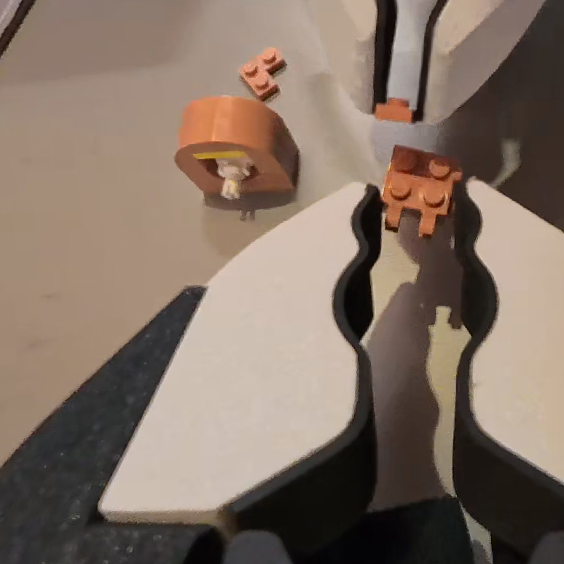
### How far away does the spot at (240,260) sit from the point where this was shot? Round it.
10 cm

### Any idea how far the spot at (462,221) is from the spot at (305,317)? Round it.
4 cm

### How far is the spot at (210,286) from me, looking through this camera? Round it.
10 cm

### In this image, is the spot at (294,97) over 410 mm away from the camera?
Nope

